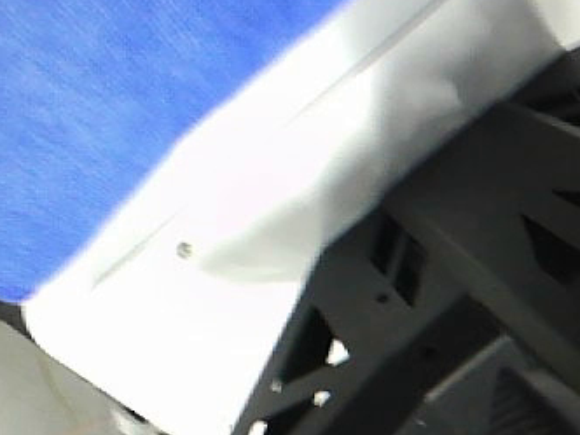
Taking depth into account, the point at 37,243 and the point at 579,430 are 5.1 inches apart.
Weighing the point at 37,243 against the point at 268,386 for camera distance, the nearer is the point at 37,243.
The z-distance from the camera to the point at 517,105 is 18.3 inches.
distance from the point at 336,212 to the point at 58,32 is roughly 13.0 inches
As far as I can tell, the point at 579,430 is 3.9 inches from the camera.
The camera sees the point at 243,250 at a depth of 18.9 inches.
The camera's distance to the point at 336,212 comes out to 19.1 inches.
